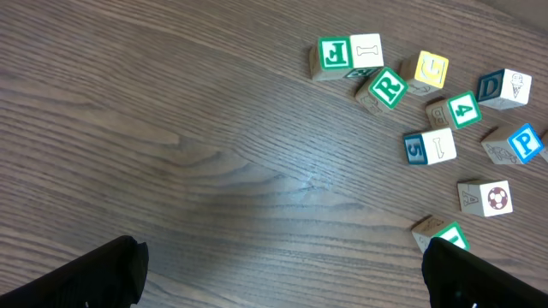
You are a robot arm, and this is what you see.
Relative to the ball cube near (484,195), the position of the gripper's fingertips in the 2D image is lower.
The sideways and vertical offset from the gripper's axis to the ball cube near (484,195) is 198 mm right and 76 mm down.
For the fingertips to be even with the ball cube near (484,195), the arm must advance 146 mm.
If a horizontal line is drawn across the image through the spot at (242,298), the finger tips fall above it.
